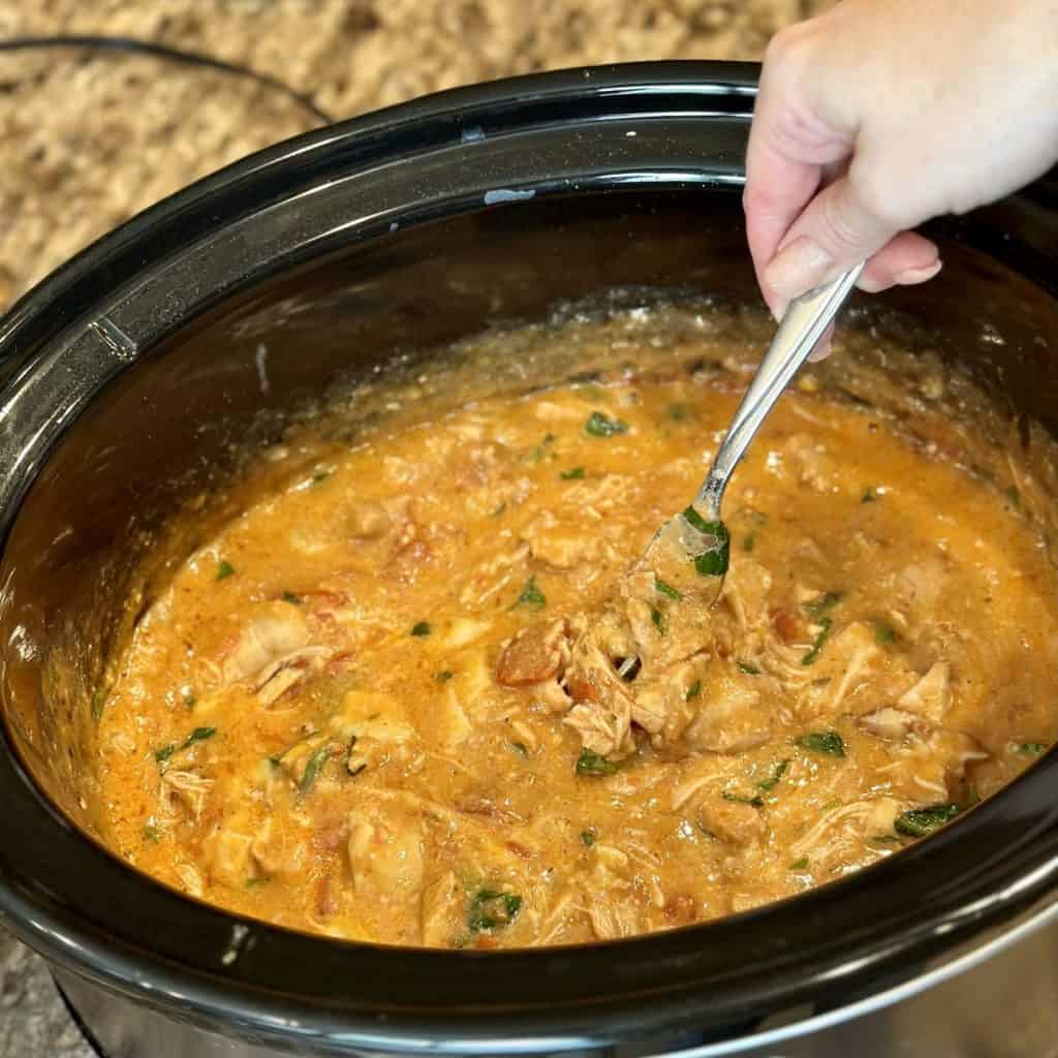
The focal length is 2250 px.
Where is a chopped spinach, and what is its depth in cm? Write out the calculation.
Location: (714, 552)
Edge pixels: (693, 507), (721, 576)
Span in pixels = sqrt((721 - 693)^2 + (576 - 507)^2) = 74 px
True span ≈ 2.1 cm
Distance from the camera = focal length * true span / span in pixels = 2250 * 2.1 / 74 = 63.9 cm
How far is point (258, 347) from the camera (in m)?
0.679
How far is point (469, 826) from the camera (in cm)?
61.0
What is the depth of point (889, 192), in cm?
52.2
